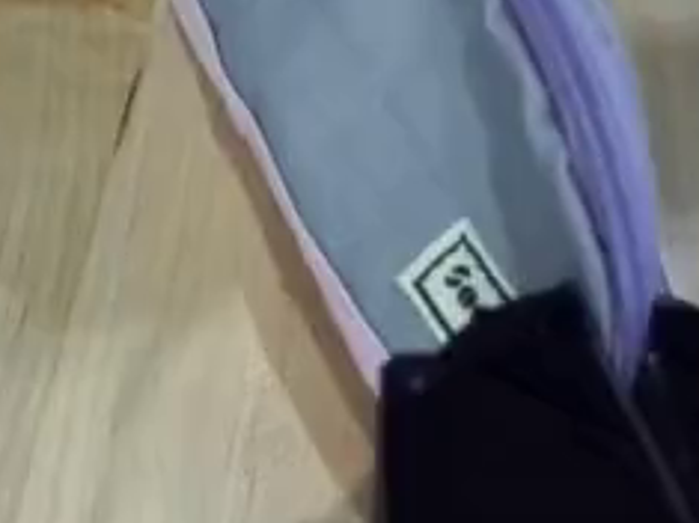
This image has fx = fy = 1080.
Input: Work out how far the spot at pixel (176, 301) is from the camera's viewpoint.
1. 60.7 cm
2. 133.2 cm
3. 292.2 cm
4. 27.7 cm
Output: 4.
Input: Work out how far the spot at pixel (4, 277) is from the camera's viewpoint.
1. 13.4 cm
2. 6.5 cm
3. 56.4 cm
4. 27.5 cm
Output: 4.
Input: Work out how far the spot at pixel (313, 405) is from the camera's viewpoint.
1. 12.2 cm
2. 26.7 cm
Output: 2.
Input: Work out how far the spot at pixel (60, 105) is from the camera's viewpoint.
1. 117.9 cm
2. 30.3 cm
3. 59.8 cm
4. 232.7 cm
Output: 2.
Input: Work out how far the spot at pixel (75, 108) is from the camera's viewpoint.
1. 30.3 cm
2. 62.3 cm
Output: 1.
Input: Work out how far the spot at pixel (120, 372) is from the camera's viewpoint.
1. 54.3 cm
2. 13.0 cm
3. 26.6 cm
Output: 3.
